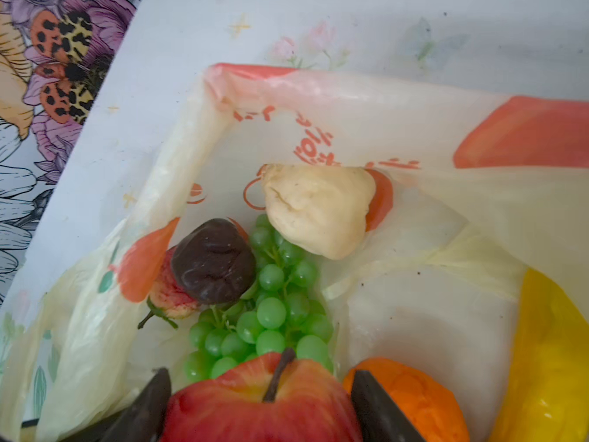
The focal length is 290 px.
Q1. Determine whether the dark plum is narrower than 10 centimetres.
A1. Yes

Q2. Estimate depth: the strawberry.
A2. 22.9 centimetres

Q3. Is the red apple or the dark plum the nearer one?
A3. The red apple

